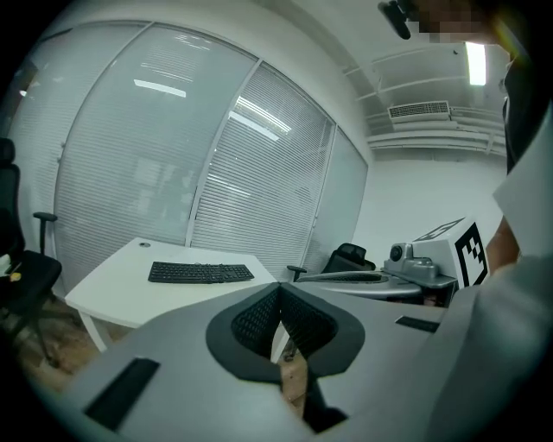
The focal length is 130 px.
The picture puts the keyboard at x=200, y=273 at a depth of 0.454 meters.
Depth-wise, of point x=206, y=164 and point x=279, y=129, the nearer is point x=206, y=164.
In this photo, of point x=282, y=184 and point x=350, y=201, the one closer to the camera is point x=282, y=184.
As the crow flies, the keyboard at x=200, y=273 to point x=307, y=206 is 1.007 meters.
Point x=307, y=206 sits 1.199 meters from the camera.
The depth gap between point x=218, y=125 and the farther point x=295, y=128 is 0.304 meters.
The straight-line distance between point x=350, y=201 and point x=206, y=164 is 1.686 meters.
